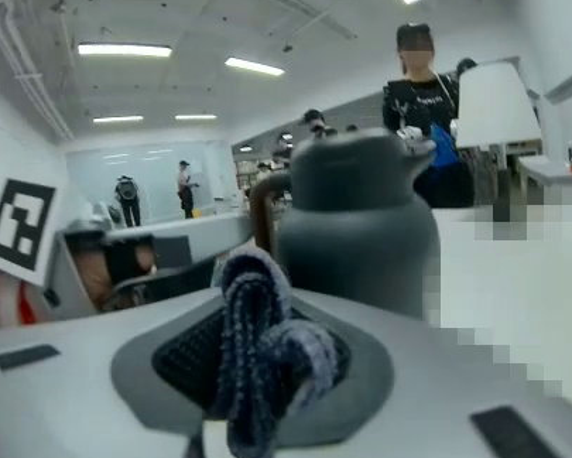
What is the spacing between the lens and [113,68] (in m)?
2.775

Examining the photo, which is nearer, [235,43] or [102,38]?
[102,38]

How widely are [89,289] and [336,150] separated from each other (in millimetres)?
191

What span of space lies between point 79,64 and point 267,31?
13.022 feet

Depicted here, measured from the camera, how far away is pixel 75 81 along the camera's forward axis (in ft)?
8.474

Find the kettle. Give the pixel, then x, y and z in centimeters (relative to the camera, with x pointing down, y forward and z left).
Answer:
(360, 226), at (0.0, 13.5, -4.7)

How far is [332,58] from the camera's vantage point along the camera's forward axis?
4014 mm

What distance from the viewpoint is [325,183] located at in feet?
0.468

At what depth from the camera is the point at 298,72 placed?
463.6 cm

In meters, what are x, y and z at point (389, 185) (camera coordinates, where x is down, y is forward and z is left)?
(-0.026, 0.137, -0.070)

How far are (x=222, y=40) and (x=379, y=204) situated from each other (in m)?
4.812

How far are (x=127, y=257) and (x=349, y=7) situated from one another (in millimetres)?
4595

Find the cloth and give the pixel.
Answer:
(256, 354)

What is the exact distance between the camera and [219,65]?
3983 mm

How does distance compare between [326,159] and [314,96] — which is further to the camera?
[314,96]

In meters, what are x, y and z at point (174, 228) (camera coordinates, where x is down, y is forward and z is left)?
(0.002, 0.128, 0.072)

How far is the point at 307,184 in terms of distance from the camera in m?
0.153

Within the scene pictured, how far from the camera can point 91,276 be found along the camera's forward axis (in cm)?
10.9
